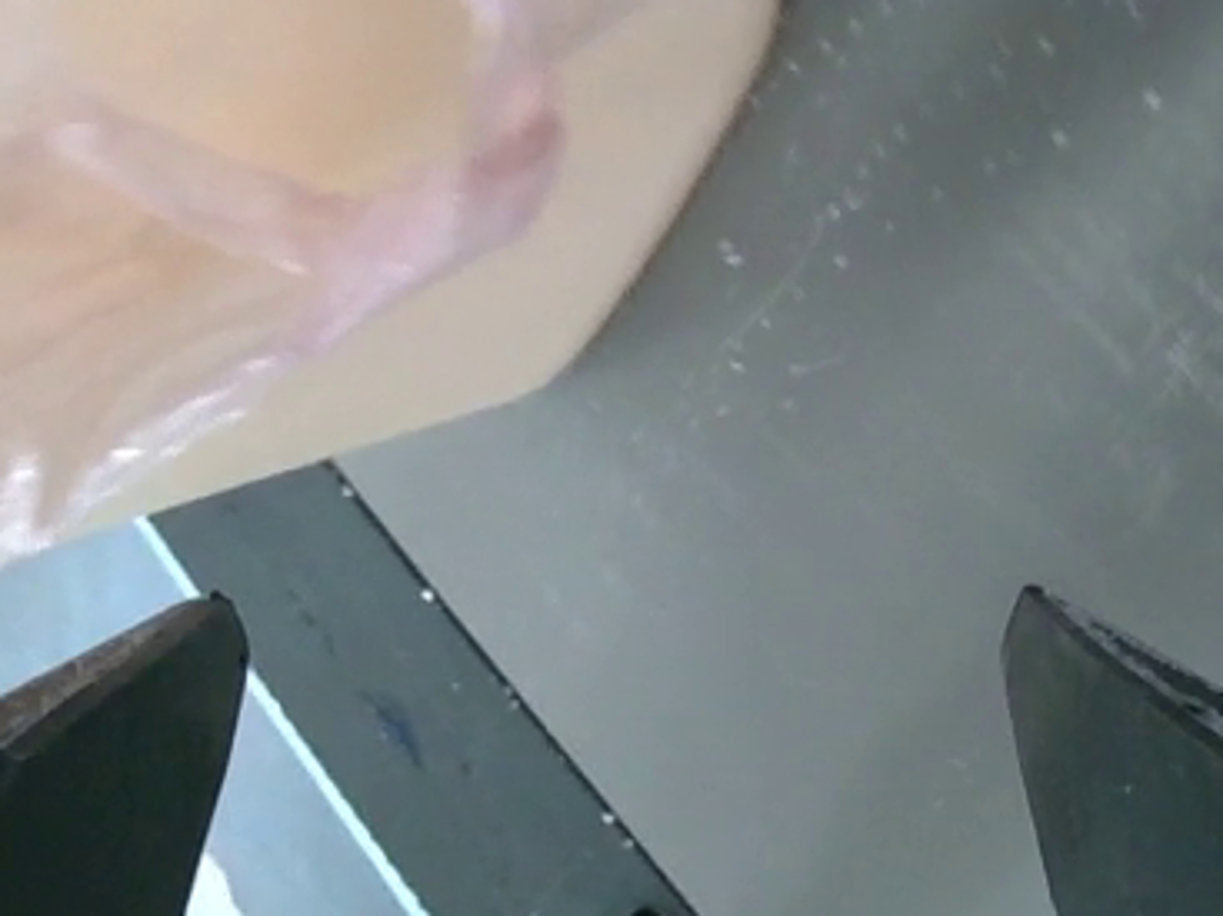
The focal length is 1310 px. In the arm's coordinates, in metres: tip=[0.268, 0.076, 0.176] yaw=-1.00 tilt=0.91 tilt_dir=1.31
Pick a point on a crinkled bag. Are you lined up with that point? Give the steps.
Crinkled bag: pixel (88, 11)
Spot straight below the gripper: (1158, 404)
Offset right in the picture: about -0.090 m
Offset up in the picture: about 0.071 m
Picture right, in the arm's axes = (cos(yaw), sin(yaw)) = (cos(-1.00), sin(-1.00)) = (0.540, -0.841)
Picture up, in the arm's axes = (-sin(yaw), cos(yaw)) = (0.841, 0.540)
Move = offset right * picture right + offset up * picture up = -0.090 * (0.540, -0.841) + 0.071 * (0.841, 0.540) = (0.011, 0.114) m
Target = tip + move = (0.268, 0.076) + (0.011, 0.114) = (0.279, 0.190) m
Distance to move = sqrt(0.011^2 + 0.114^2) = 0.115 m
Lined up (within 0.02 m)? 0.115 >= 0.02, so no
